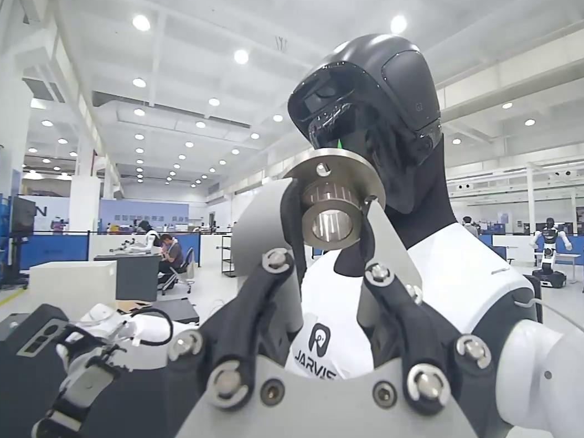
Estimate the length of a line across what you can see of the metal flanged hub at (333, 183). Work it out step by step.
Real size ≈ 5.0 cm
Edges: (322, 148), (353, 242)
Apparent size = sqrt((353 - 322)^2 + (242 - 148)^2) = 99 px
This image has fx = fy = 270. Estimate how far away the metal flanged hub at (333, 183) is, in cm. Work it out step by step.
Depth = focal length * real size / apparent size = 270 * 5.0 / 99 = 13.6 cm
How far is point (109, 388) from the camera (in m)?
0.365
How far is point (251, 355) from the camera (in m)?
0.066
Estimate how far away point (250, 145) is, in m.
8.134
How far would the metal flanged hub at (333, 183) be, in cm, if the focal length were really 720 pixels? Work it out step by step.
Depth = focal length * real size / apparent size = 720 * 5.0 / 99 = 36.4 cm
